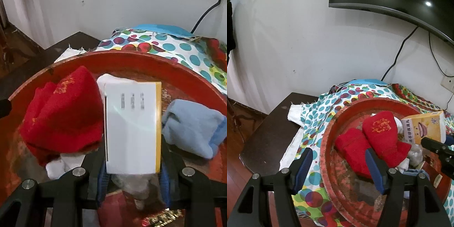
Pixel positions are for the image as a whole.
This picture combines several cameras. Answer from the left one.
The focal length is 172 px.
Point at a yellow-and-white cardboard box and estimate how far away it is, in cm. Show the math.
Pixel: (131, 126)
Edges: (104, 126), (161, 126)
Apparent span = 161 − 104 = 57 px
Real span ≈ 2.9 cm
Distance from the camera = focal length × real span ÷ apparent span = 172 × 2.9 ÷ 57 = 8.8 cm
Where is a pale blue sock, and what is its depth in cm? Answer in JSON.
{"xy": [194, 128], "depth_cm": 17.1}
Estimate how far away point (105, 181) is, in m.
0.081
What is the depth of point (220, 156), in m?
0.193
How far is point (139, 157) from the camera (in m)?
0.080
